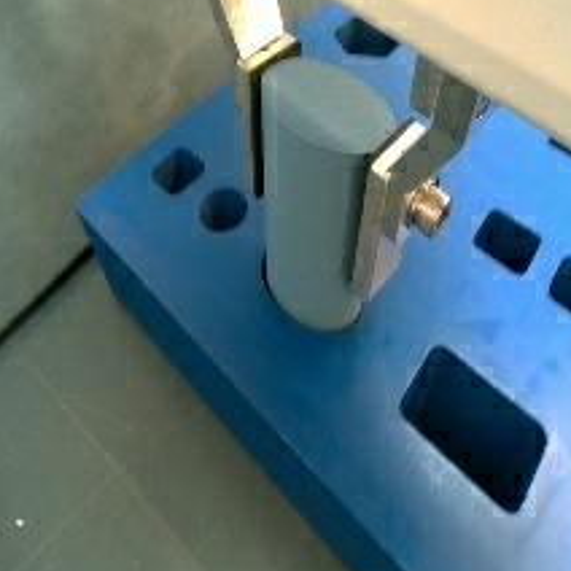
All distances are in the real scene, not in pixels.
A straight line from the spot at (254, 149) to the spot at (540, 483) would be 0.126 meters long.
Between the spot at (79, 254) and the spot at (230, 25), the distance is 0.179 meters.
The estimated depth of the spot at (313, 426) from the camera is 0.149 meters.
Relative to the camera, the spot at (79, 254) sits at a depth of 0.260 meters.
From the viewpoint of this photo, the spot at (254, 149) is 0.143 meters away.
